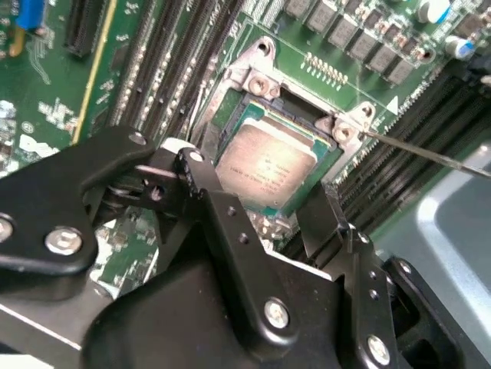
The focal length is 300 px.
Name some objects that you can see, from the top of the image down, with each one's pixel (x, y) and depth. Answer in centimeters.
1. black memory slot: [228, 14], 11.9 cm
2. black memory slot: [201, 15], 11.9 cm
3. black memory slot: [84, 22], 11.4 cm
4. black memory slot: [137, 40], 12.3 cm
5. black memory slot: [159, 42], 12.4 cm
6. cylindrical capacitor: [458, 48], 12.0 cm
7. green motherboard: [261, 88], 13.2 cm
8. thin metal rod: [444, 161], 10.0 cm
9. grey metal panel: [446, 236], 15.4 cm

